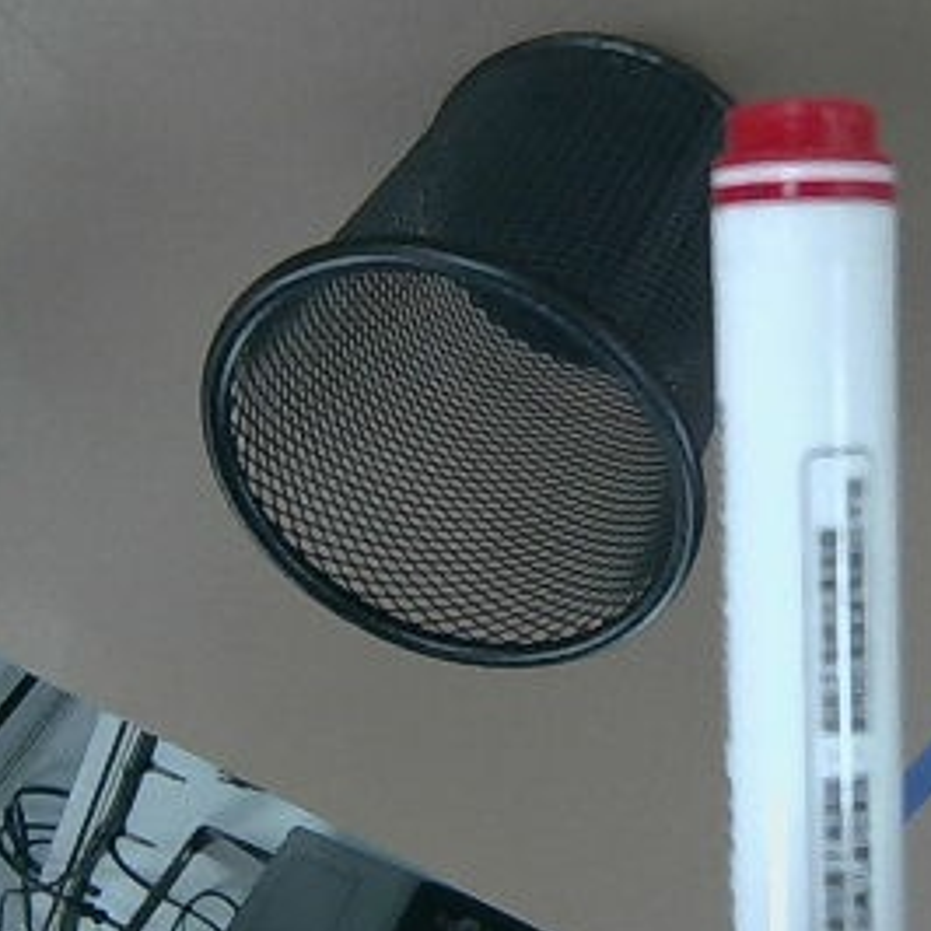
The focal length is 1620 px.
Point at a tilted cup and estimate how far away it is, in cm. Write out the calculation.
Position in the image: (474, 404)
Edges: (445, 658), (471, 70)
Span in pixels = sqrt((471 - 445)^2 + (658 - 70)^2) = 589 px
Real span ≈ 12.1 cm
Distance = focal length * real span / span in pixels = 1620 * 12.1 / 589 = 33.3 cm
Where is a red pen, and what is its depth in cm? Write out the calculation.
Position in the image: (813, 670)
Edges: (726, 666), (901, 664)
Span in pixels = sqrt((901 - 726)^2 + (666 - 664)^2) = 175 px
Real span ≈ 1.3 cm
Distance = focal length * real span / span in pixels = 1620 * 1.3 / 175 = 12.0 cm
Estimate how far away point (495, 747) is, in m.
0.465
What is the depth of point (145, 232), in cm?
39.5
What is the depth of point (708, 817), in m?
0.462
